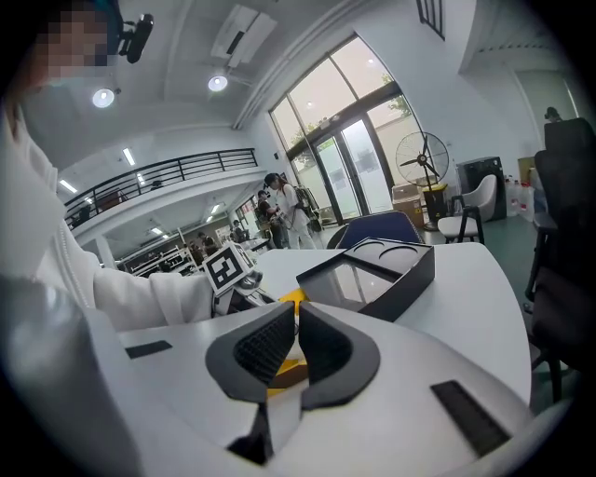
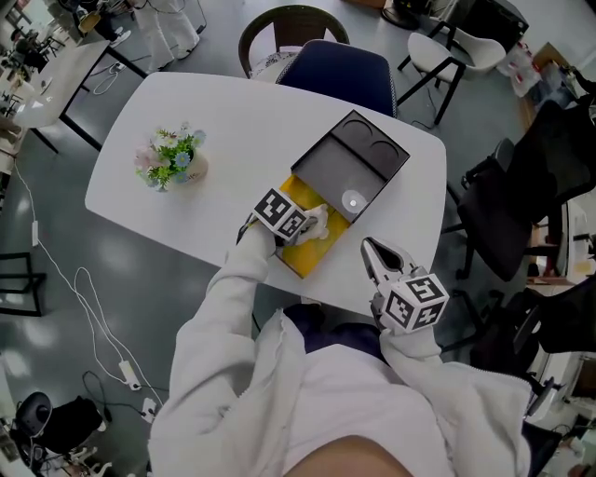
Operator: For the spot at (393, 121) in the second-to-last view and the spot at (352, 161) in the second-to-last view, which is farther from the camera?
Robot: The spot at (352, 161) in the second-to-last view.
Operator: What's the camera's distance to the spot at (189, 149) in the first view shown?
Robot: 3.37 m.
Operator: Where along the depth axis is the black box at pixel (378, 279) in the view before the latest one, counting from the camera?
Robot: 0.23 m.
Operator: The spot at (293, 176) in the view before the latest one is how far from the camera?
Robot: 4.24 m.
